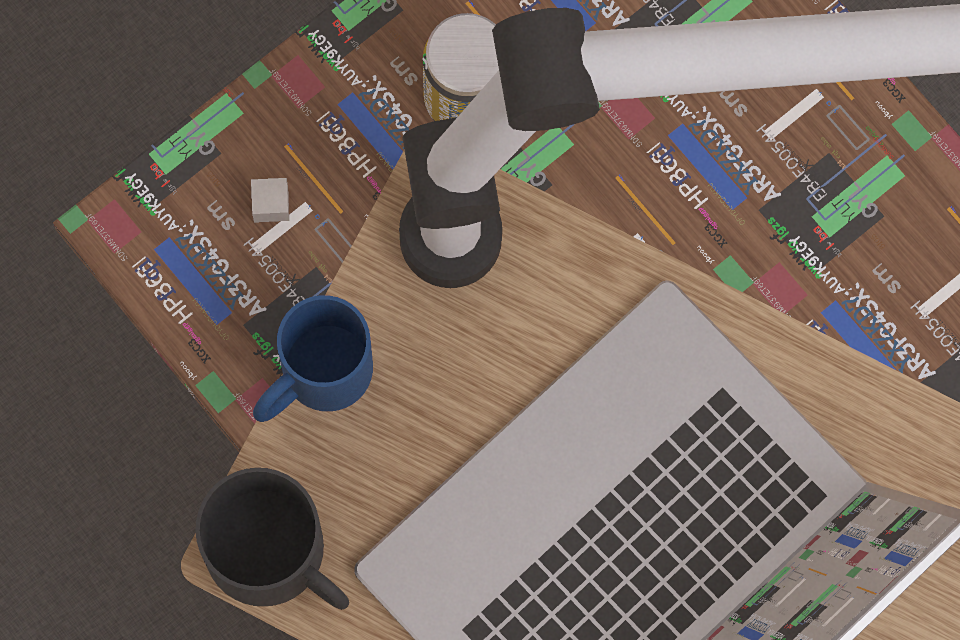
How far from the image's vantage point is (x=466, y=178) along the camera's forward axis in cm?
243.9

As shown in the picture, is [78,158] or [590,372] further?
[78,158]

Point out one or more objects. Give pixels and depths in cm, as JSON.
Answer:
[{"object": "cube", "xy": [270, 200], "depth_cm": 267.5}, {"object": "mug", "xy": [320, 358], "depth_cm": 267.3}]

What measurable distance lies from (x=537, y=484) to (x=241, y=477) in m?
0.223

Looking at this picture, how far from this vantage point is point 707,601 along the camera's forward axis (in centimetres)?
262.9

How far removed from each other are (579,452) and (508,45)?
47.3 cm

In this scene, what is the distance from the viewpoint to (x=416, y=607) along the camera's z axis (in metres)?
2.627

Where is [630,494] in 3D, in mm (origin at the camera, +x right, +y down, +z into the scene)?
(110, 128, 2644)

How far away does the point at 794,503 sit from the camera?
264.4 centimetres

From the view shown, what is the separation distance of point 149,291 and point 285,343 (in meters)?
0.125

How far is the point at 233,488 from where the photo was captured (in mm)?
2609

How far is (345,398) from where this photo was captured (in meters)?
2.634

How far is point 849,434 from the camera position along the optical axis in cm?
266.8

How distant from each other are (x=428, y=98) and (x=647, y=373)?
26.0cm

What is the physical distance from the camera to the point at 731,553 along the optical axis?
2.637 m

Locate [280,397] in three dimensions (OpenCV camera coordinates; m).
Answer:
(-0.146, 0.057, 2.643)

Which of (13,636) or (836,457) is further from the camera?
(13,636)
